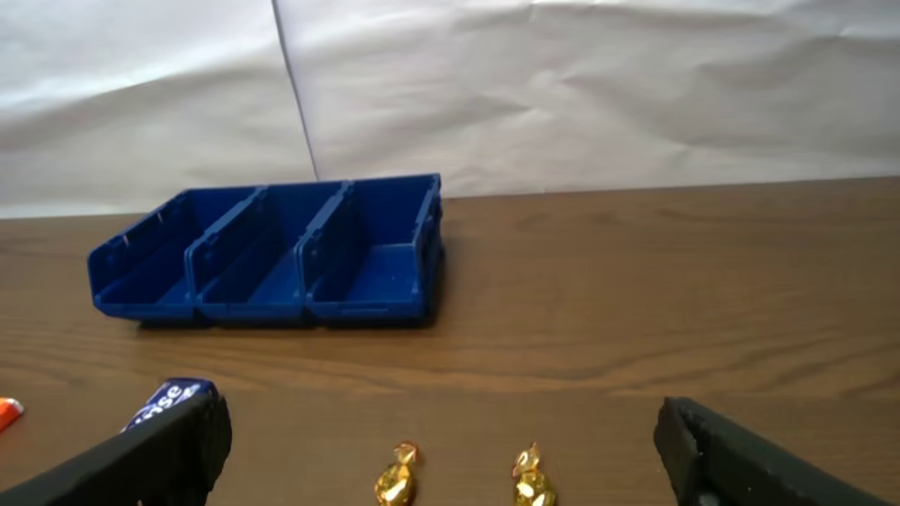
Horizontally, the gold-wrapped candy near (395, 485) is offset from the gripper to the left.
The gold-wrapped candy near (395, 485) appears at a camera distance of 257 millimetres.
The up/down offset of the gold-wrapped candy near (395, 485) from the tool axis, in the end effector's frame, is 160 millimetres down.
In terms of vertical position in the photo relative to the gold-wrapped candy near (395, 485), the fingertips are further up.
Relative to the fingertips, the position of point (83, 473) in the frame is lower.
